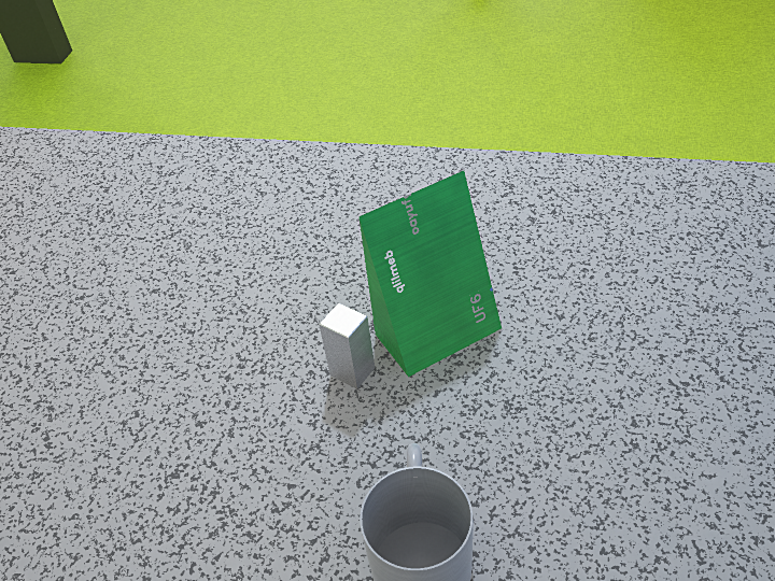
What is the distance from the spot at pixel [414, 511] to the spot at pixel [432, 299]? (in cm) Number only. 17.6
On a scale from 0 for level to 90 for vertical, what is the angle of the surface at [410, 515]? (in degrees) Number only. 89
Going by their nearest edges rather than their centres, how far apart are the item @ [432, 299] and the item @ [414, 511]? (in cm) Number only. 10.4
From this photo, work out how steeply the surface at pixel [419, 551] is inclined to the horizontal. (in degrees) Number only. 0
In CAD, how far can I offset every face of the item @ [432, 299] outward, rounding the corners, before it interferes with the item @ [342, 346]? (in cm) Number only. 1.9
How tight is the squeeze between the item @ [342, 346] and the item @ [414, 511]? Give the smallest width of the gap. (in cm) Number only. 9.9
